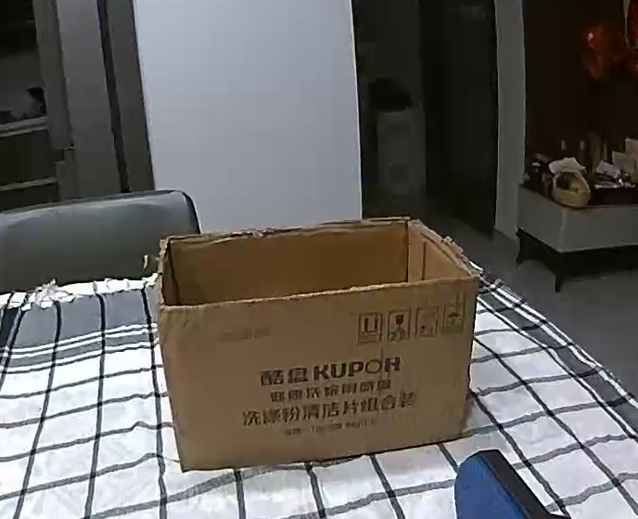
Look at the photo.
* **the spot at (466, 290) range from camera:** 40 cm
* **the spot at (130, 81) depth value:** 140 cm
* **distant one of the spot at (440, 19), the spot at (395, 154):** the spot at (395, 154)
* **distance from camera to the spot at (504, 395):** 51 cm
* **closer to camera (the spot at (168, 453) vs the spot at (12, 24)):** the spot at (168, 453)
